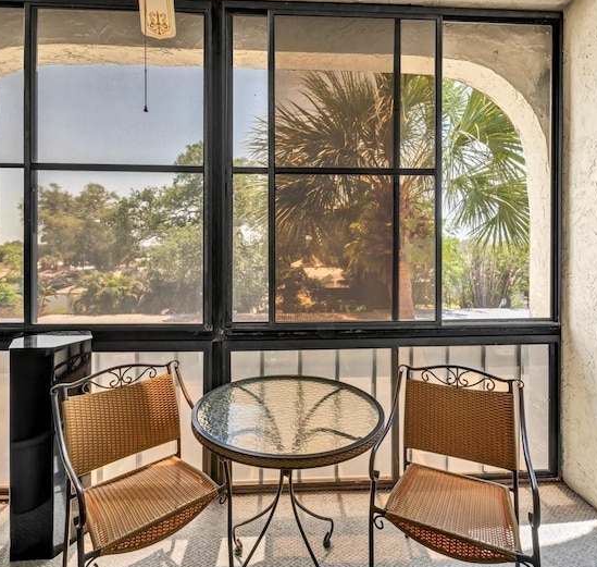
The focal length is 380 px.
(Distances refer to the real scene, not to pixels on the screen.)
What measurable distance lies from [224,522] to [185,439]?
0.51 meters

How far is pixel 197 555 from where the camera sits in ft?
5.69

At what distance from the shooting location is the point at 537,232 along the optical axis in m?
2.26

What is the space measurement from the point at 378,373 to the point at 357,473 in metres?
0.61

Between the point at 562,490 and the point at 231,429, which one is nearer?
the point at 231,429

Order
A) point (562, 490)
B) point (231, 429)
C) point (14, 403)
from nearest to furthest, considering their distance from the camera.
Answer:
point (231, 429) < point (14, 403) < point (562, 490)

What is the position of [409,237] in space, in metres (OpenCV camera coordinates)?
(0.64, -0.26, 2.20)

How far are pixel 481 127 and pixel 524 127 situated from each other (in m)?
0.28

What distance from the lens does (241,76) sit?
221cm

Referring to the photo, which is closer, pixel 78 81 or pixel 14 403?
pixel 14 403

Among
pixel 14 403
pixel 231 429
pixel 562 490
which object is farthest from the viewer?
pixel 562 490

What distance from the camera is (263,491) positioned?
2193 millimetres

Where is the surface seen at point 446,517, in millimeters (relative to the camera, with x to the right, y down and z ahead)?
(540, 853, 1354)

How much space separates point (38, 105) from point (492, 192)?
2589 millimetres

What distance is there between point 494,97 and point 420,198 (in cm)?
77

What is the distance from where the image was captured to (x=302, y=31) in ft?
7.24

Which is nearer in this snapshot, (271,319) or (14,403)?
(14,403)

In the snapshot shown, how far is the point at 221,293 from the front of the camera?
86.2 inches

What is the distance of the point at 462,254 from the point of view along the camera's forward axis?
2.25m

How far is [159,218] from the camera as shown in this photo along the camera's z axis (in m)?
2.21

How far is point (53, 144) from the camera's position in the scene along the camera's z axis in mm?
2188

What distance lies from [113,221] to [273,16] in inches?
56.6

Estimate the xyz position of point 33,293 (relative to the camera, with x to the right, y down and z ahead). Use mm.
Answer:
(-1442, 57, 2165)
